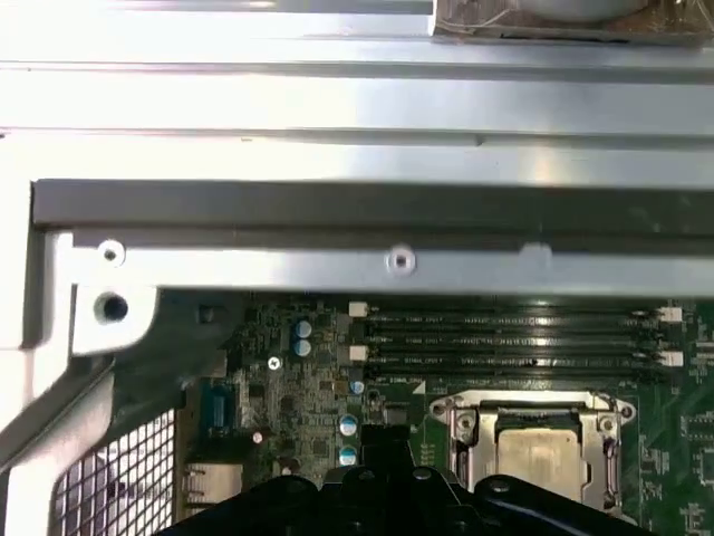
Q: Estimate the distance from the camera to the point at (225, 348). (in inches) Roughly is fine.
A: 9 inches
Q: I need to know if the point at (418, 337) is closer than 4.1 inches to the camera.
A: nope
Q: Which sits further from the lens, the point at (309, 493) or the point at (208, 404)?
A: the point at (208, 404)
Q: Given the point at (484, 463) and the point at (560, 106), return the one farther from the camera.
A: the point at (560, 106)
